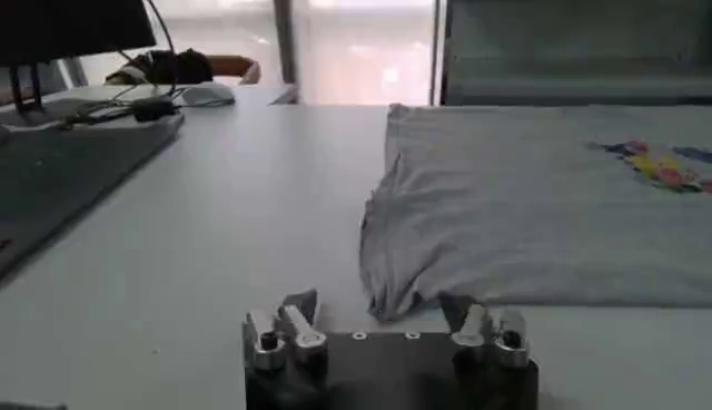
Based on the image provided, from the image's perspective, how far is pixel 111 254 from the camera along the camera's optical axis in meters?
0.29

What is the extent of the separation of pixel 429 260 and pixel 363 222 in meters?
0.07

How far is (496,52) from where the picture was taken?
4.597 feet

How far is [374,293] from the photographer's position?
238 millimetres

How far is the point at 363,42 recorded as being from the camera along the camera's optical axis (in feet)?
5.49

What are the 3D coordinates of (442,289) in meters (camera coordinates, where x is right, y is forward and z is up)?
(0.055, 0.236, -0.051)

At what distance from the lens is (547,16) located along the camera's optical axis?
131.6cm

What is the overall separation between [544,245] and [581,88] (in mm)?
1015

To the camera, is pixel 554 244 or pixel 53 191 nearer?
pixel 554 244

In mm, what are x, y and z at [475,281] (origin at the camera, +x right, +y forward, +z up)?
(78, 241, -47)

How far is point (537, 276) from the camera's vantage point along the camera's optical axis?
244mm

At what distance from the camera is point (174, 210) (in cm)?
34.7

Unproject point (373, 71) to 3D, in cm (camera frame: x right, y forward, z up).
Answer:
(7.5, 172.2, 64.6)

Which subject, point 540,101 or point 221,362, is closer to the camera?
point 221,362

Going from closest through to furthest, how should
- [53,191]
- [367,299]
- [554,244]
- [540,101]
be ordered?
[367,299], [554,244], [53,191], [540,101]

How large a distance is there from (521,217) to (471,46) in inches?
50.84

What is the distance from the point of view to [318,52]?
1735 mm

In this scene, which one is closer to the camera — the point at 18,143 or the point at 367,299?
the point at 367,299

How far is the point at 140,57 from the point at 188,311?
1707 mm

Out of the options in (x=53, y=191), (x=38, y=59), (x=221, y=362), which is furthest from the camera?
(x=38, y=59)

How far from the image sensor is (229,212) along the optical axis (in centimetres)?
34.0

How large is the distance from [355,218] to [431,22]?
4.963ft

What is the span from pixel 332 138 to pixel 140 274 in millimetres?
315
